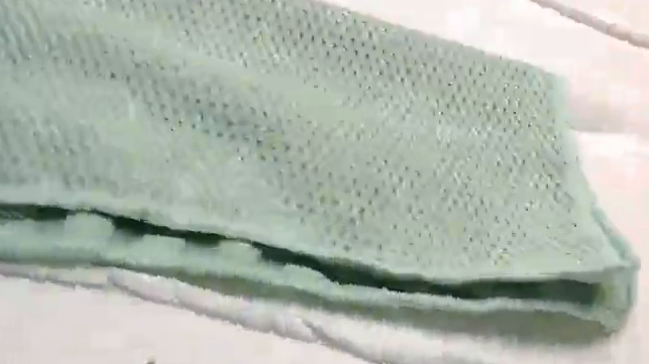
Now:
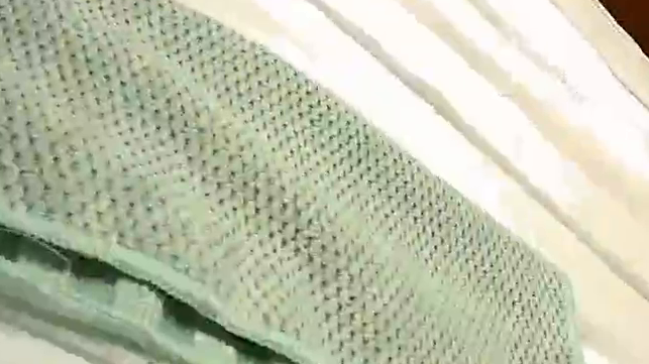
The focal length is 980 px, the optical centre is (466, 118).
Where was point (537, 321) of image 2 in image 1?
[524, 127]
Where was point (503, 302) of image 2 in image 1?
[482, 122]
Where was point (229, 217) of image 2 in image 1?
[172, 131]
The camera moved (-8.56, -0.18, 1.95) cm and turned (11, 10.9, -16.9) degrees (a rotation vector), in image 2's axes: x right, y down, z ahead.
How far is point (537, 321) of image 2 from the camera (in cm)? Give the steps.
Match in image 1: (524, 127)
Lens distortion: small
Corrected for the turn = (524, 127) rotated by (-11, -10.9, 16.9) degrees = (305, 306)
Parallax in x = 305 - 537 = -232 px
Pixels from centre = 305 - 466 = -161 px
Depth = (focal length × move right - pixels from centre × move ahead) / parallax = (980 × (-8.56) - (-161) × 1.95) / (-232) = (-8388.8 - (-313.95)) / (-232) = -8074.85 / (-232) = 34.8 cm
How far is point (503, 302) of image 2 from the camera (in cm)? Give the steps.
Match in image 1: (482, 122)
Lens distortion: small
Corrected for the turn = (482, 122) rotated by (-11, -10.9, 16.9) degrees = (264, 289)
Parallax in x = 264 - 503 = -239 px
Pixels from centre = 264 - 466 = -202 px
Depth = (focal length × move right - pixels from centre × move ahead) / parallax = (980 × (-8.56) - (-202) × 1.95) / (-239) = (-8388.8 - (-393.9)) / (-239) = -7994.9 / (-239) = 33.5 cm
